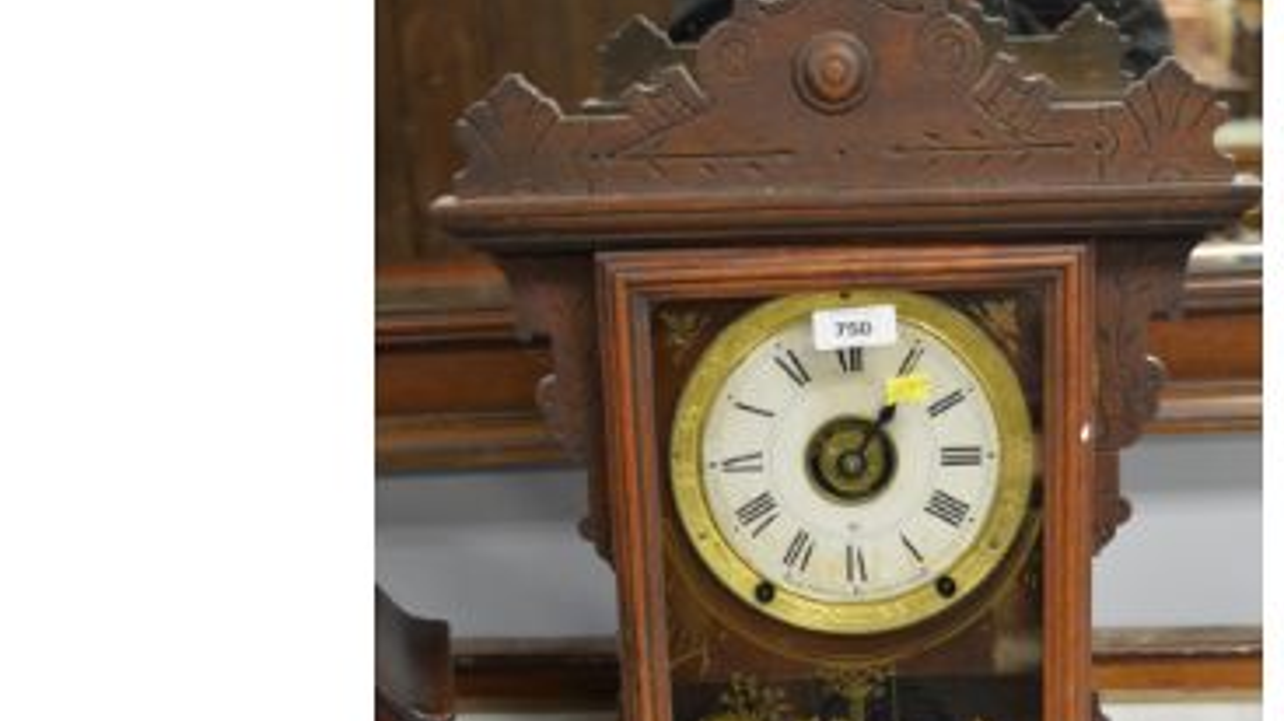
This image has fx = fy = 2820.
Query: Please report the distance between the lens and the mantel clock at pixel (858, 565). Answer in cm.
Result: ~137.2 cm
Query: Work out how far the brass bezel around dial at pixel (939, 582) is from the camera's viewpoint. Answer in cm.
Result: ~137.2 cm
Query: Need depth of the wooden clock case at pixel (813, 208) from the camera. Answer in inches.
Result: ~51.3 in
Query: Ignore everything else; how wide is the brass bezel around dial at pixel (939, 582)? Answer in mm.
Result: ~174 mm
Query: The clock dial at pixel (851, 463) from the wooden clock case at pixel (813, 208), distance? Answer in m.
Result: ~0.130 m
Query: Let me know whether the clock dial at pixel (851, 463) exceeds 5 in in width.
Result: Yes
